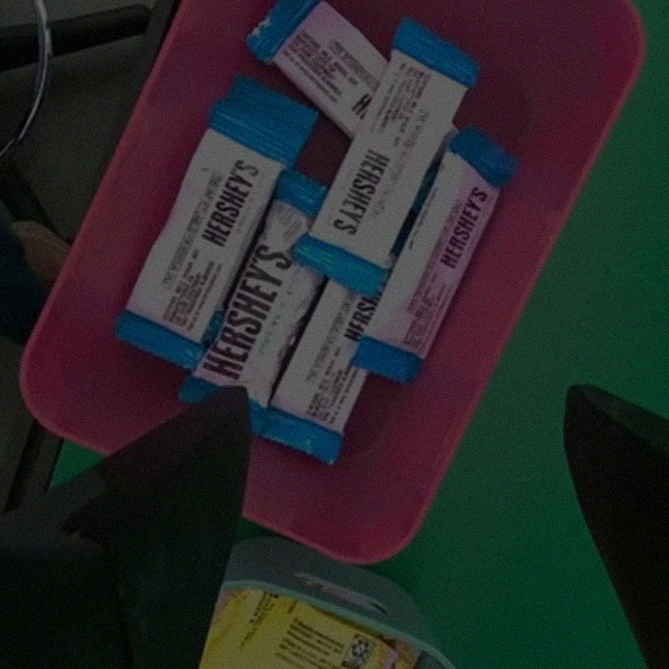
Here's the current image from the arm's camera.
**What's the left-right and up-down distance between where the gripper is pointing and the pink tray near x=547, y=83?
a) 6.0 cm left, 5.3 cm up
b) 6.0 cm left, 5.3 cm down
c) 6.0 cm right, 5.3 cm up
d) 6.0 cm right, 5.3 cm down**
c)

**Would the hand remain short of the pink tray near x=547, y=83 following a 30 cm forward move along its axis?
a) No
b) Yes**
a)

